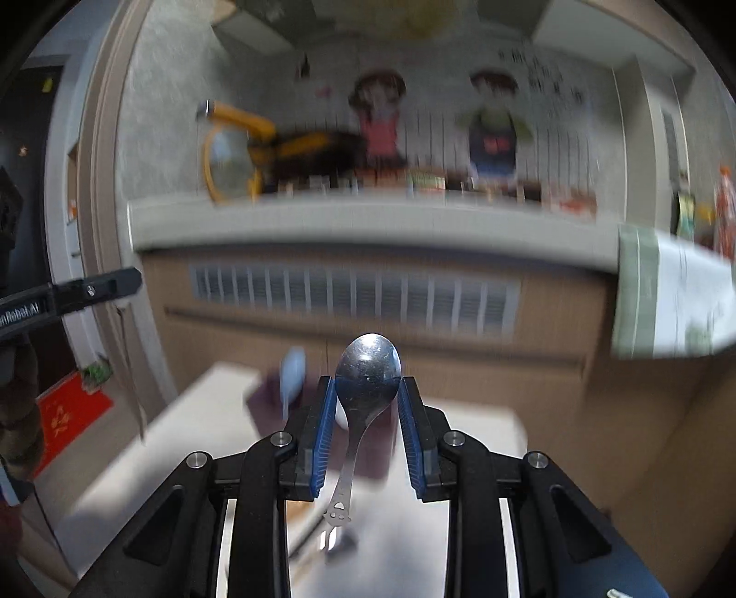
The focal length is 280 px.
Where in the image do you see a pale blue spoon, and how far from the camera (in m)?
[293, 368], 0.356 m

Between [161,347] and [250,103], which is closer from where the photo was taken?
[161,347]

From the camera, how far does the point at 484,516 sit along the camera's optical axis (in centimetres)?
4.7

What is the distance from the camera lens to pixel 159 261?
0.508m

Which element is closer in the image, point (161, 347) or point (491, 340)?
point (491, 340)

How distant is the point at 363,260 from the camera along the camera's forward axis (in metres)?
0.394

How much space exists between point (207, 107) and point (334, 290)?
0.374 meters

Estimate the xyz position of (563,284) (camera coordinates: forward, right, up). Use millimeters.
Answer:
(326, 277, 38)

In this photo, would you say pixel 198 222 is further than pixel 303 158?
No

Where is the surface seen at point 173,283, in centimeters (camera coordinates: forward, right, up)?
(51.8, -42.4, 6.2)

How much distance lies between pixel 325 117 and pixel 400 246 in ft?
2.495

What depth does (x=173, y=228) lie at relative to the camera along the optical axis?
434 millimetres

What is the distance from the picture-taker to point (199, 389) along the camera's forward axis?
1.542ft

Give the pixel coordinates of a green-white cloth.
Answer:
[662, 293]

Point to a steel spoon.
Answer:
(368, 370)

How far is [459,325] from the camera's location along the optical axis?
0.390 metres

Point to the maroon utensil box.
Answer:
(267, 404)

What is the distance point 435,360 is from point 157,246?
2.027 ft

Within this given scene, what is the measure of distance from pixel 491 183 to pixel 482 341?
24.83 inches

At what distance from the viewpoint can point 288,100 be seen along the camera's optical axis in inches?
31.92

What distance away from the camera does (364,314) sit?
42.3 cm
